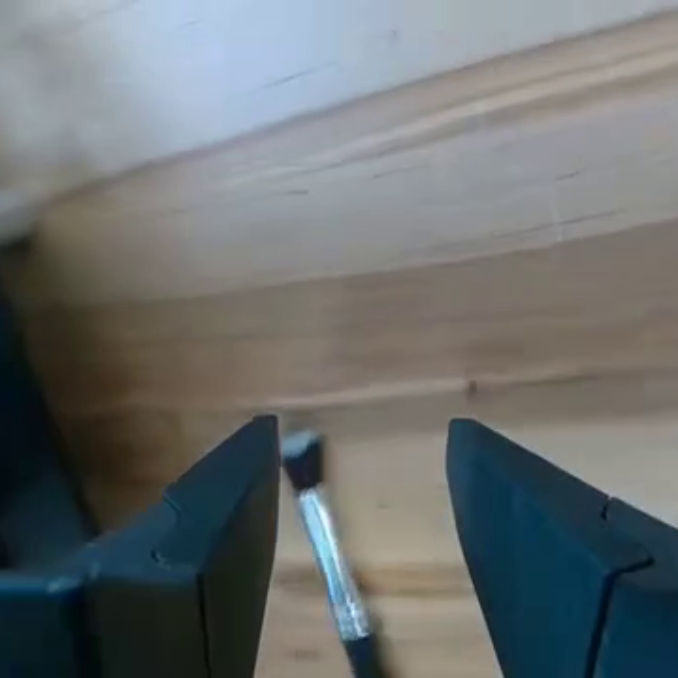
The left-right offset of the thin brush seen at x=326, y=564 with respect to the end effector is 0.8 cm left.
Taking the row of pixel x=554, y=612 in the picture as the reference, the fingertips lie above it.
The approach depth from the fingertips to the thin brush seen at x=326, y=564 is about 1.9 cm.
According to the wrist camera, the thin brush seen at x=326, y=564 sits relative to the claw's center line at 4.1 cm down.
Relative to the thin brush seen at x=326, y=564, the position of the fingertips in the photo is higher.
